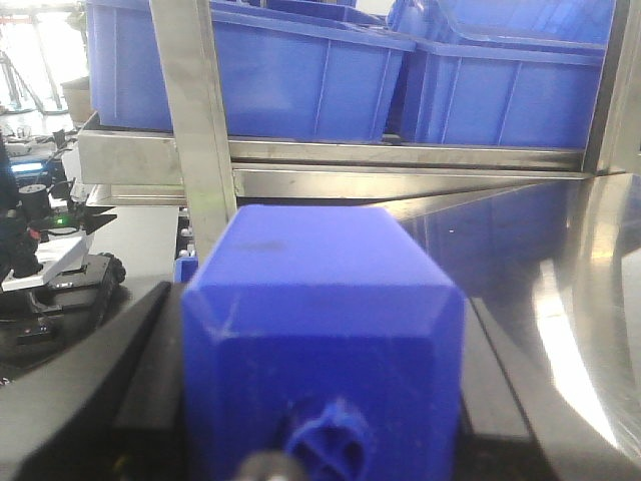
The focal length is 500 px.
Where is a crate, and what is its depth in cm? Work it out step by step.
Location: (471, 95)
Edges: (496, 144), (504, 49)
Size in pixels = sqrt((504 - 496)^2 + (144 - 49)^2) = 95 px
True size ≈ 13.9 cm
Depth = focal length * true size / size in pixels = 500 * 13.9 / 95 = 73.2 cm
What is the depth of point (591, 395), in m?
0.36
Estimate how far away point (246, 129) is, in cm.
70.7
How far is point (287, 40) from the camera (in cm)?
67.2
